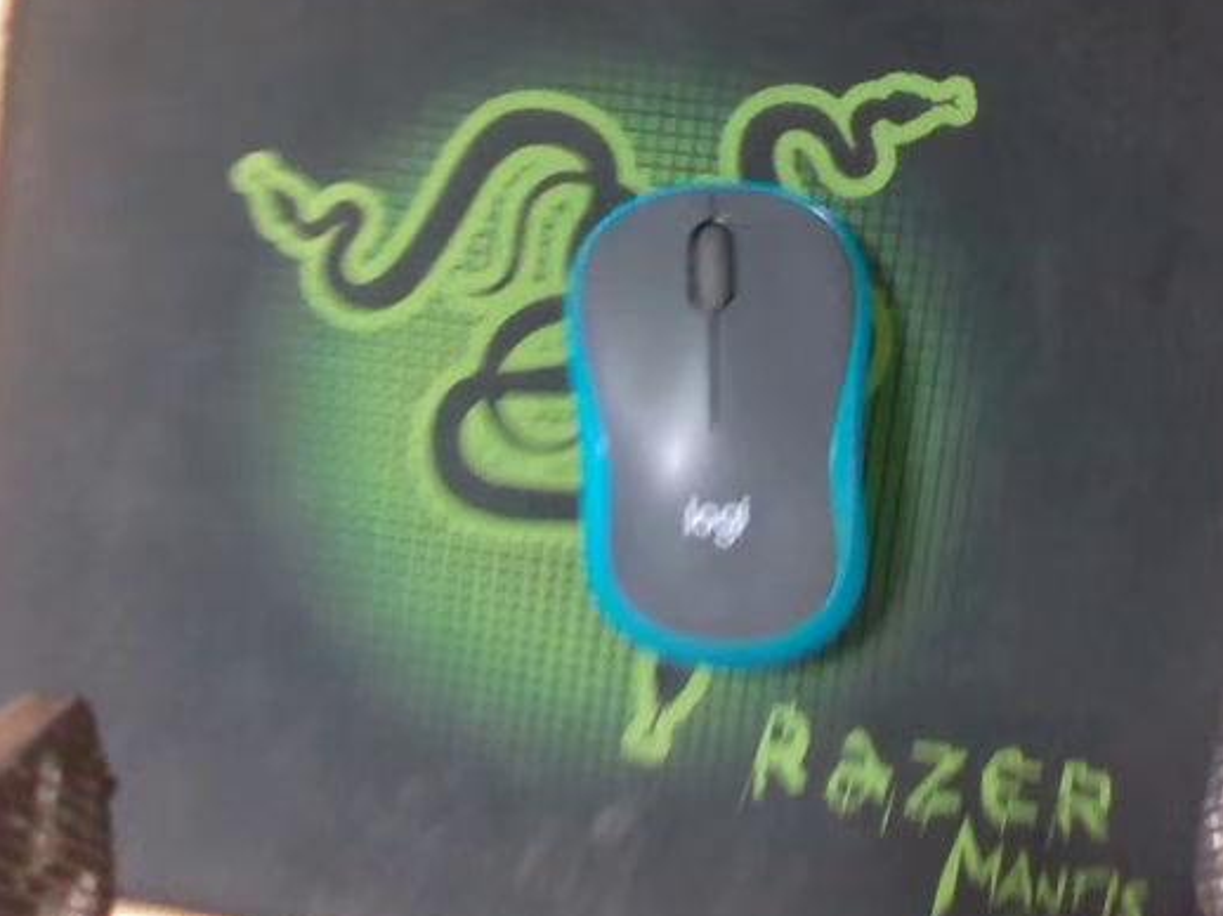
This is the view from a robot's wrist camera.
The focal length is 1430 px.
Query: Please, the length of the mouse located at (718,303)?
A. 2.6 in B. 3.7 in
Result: B. 3.7 in
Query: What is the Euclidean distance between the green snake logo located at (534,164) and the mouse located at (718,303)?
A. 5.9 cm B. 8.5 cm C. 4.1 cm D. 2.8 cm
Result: A. 5.9 cm
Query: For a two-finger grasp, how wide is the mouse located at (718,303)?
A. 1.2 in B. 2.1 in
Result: B. 2.1 in
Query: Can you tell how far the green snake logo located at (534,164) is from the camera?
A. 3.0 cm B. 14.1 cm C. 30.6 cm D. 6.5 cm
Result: C. 30.6 cm
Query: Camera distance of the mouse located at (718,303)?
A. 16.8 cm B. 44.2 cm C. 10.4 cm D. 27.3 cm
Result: D. 27.3 cm
